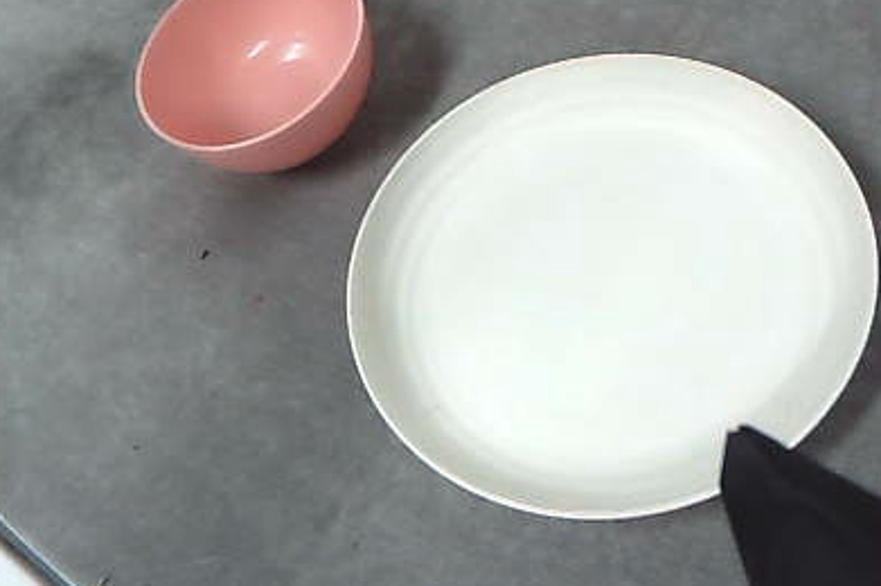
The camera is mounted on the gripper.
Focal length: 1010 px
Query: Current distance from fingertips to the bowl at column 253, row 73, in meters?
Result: 0.437
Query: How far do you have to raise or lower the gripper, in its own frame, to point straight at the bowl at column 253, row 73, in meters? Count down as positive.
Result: 0.052
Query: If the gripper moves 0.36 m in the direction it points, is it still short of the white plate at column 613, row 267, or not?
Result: no
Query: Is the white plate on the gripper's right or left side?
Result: right
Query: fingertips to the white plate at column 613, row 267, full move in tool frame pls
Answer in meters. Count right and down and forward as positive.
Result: (0.108, 0.097, 0.275)
